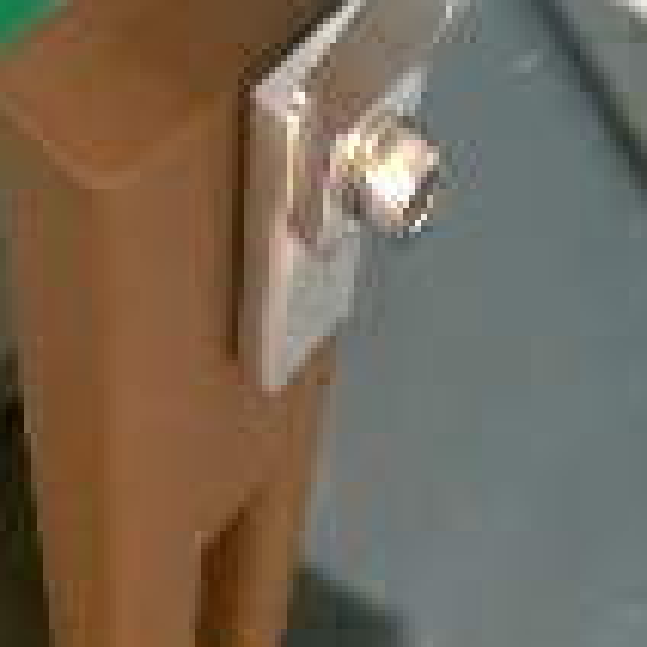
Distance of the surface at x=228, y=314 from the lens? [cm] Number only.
15
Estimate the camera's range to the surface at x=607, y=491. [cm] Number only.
35
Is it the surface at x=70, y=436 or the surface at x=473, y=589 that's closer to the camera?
surface at x=70, y=436
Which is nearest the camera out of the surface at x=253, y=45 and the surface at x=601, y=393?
surface at x=253, y=45
